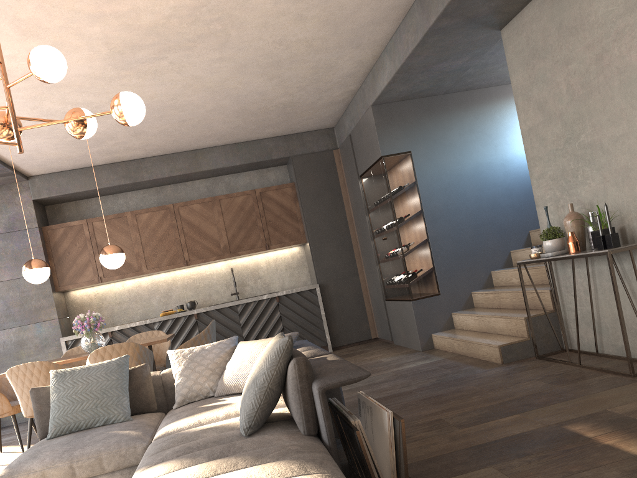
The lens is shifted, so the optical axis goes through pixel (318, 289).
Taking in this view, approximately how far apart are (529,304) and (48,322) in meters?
5.75

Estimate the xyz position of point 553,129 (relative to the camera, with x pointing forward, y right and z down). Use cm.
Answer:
(424, 182, -123)

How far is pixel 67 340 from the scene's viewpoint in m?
6.96

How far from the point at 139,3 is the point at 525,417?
3.59 meters

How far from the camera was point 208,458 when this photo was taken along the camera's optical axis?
228 cm

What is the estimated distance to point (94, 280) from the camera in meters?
7.26

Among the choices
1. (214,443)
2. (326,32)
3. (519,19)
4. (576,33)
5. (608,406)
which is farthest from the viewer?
(326,32)

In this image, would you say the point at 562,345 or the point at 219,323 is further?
the point at 219,323

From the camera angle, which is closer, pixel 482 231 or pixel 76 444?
pixel 76 444

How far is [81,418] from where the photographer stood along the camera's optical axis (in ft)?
11.3

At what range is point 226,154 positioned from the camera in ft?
24.4

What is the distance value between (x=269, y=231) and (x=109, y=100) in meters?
2.98

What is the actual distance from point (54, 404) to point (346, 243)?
4856 millimetres

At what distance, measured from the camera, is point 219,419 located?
3.15 metres

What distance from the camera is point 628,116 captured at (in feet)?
11.5

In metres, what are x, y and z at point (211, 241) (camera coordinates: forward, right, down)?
(7.53, -1.46, -0.66)

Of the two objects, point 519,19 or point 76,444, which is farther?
point 519,19

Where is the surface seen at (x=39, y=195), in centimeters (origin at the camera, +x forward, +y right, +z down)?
(703, -357, -120)

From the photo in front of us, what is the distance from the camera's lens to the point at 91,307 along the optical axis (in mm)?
7576

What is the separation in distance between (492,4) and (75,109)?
3.07 meters

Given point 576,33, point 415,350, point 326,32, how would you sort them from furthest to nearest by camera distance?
1. point 415,350
2. point 326,32
3. point 576,33

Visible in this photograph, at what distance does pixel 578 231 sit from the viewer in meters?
3.97

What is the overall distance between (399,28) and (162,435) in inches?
155
